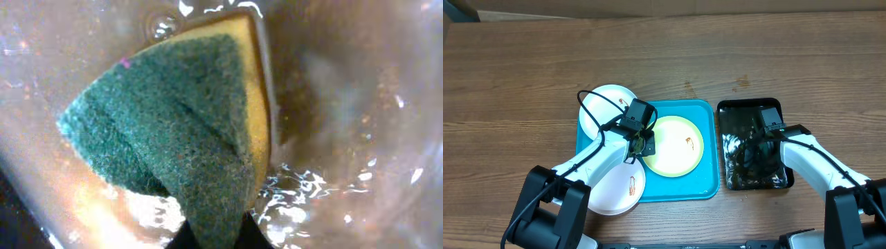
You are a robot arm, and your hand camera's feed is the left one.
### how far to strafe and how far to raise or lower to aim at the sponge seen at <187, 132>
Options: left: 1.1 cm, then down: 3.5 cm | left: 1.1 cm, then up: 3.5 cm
left: 1.1 cm, then up: 3.5 cm

